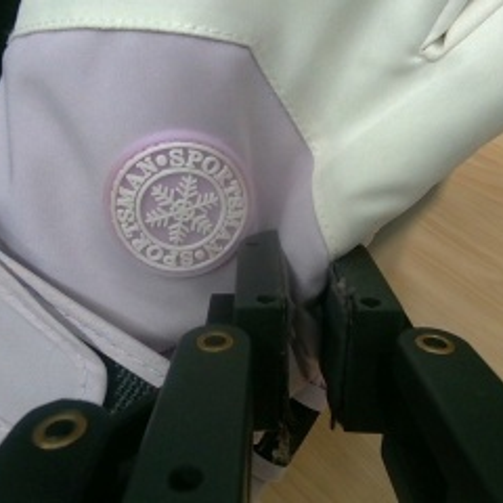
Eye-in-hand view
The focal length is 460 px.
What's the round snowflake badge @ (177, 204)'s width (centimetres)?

2.7

